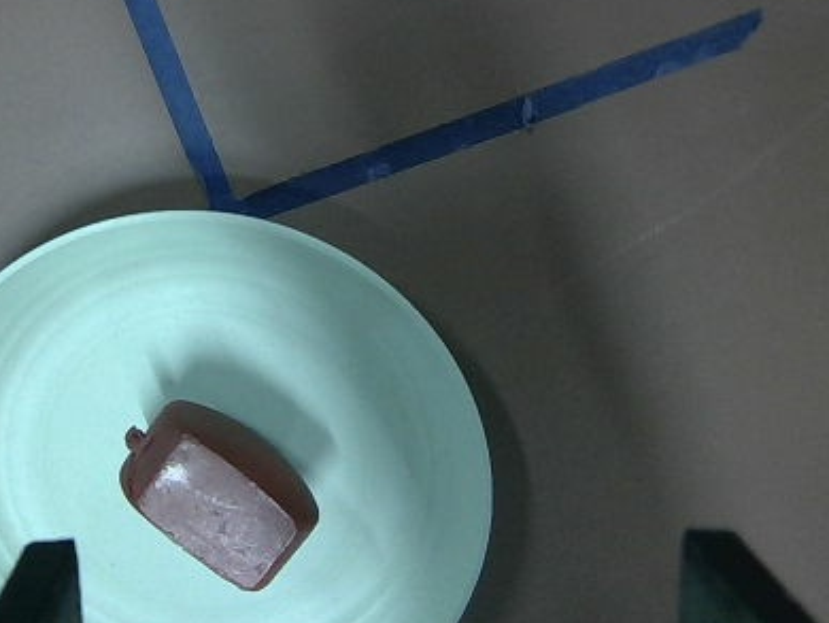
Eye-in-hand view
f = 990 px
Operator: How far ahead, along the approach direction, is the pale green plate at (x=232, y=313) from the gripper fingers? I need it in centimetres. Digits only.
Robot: 18.0
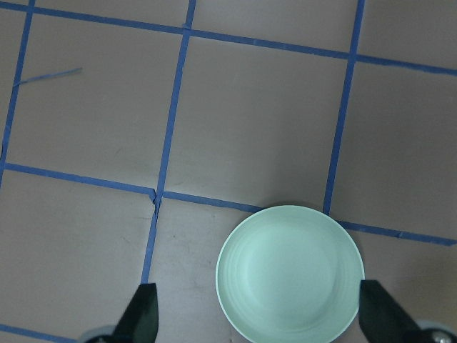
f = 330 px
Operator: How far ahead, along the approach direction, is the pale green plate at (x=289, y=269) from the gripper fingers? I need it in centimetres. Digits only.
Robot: 29.6
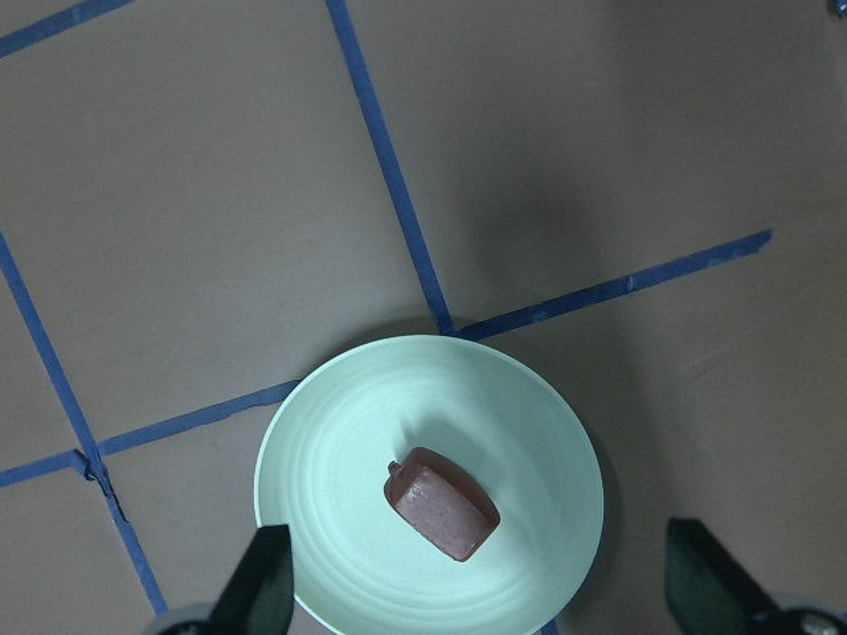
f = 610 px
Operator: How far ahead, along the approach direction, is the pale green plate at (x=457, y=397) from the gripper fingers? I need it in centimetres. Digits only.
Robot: 19.8
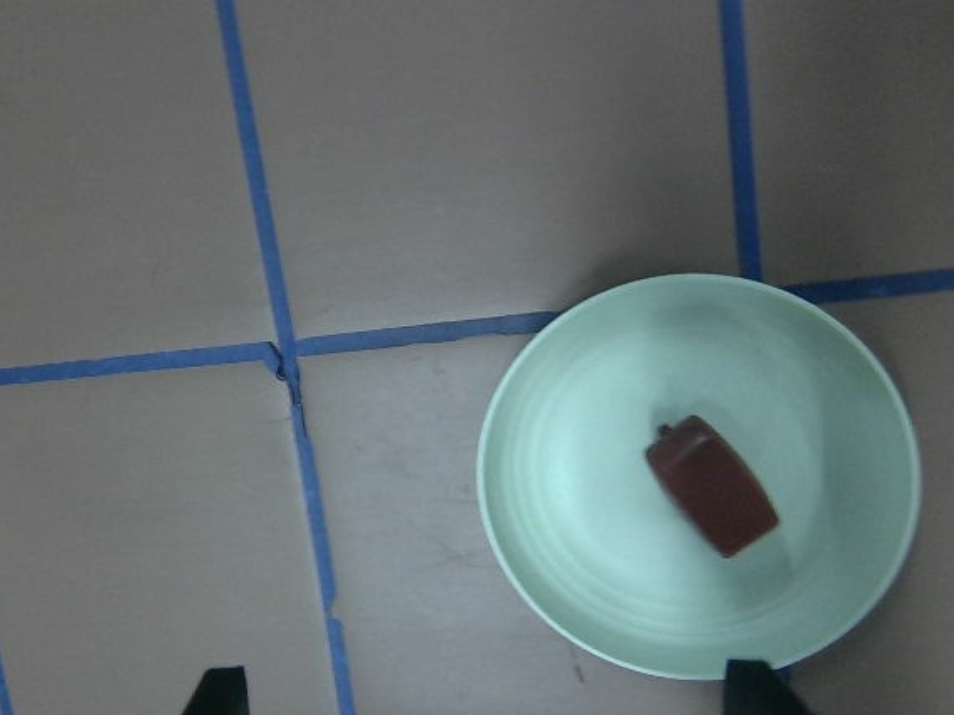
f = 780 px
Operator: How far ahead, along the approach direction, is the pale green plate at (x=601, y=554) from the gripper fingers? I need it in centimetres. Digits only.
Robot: 24.3
